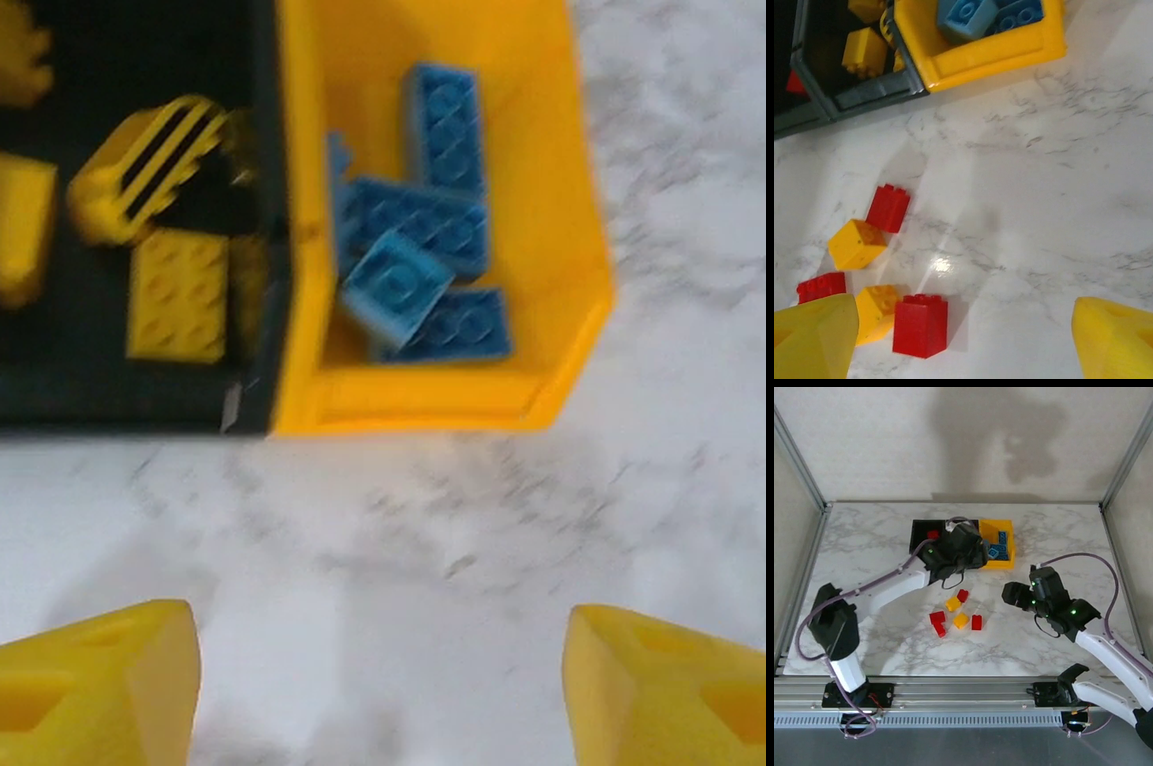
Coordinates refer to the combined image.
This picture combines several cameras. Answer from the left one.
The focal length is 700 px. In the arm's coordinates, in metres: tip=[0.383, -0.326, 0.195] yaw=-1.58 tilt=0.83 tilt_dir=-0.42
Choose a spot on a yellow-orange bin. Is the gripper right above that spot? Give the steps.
Yellow-orange bin: pixel (432, 404)
Going straight down, the gripper lands at: (191, 600)
Error right in the image ≈ 0.081 m
Error up in the image ≈ 0.075 m
Image right, in the arm's axes = (cos(yaw), sin(yaw)) = (cos(-1.58), sin(-1.58)) = (-0.009, -1.000)
Image up, in the arm's axes = (-sin(yaw), cos(yaw)) = (1.000, -0.009)
Move = error right · image right + error up · image up = 0.081 · (-0.009, -1.000) + 0.075 · (1.000, -0.009) = (0.074, -0.082) m
New position = tip + move = (0.383, -0.326) + (0.074, -0.082) = (0.457, -0.408) m
Length of the move = √(0.074² + (-0.082)²) = 0.110 m
Lined up (within 0.02 m)? 0.110 ≥ 0.02, so no
